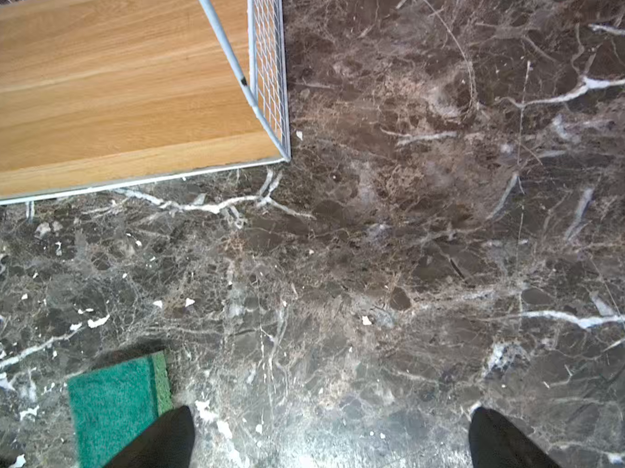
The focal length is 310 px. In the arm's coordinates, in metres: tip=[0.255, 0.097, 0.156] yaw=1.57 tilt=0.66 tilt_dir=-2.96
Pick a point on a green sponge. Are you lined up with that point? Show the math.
Green sponge: at (120, 396)
Where the gripper would land, going straight down: (356, 355)
Error right in the picture ≈ -0.183 m
Error up in the picture ≈ -0.030 m
Picture right, in the arm's axes = (cos(yaw), sin(yaw)) = (cos(1.57), sin(1.57)) = (0.001, 1.000)
Picture up, in the arm's axes = (-sin(yaw), cos(yaw)) = (-1.000, 0.001)
Move = error right · picture right + error up · picture up = -0.183 · (0.001, 1.000) + (-0.030) · (-1.000, 0.001) = (0.030, -0.183) m
Target = tip + move = (0.255, 0.097) + (0.030, -0.183) = (0.285, -0.086) m
Length of the move = √(0.030² + (-0.183)²) = 0.185 m
Lined up (within 0.02 m)? 0.185 ≥ 0.02, so no
